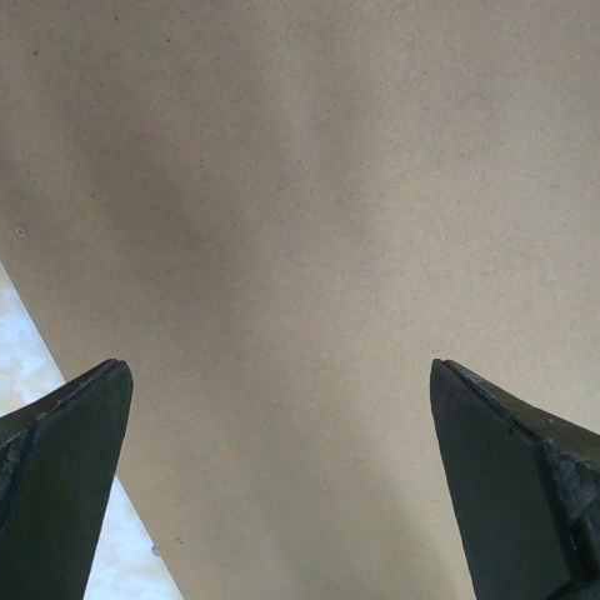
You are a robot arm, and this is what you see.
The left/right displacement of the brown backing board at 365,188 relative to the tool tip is 3 centimeters right.
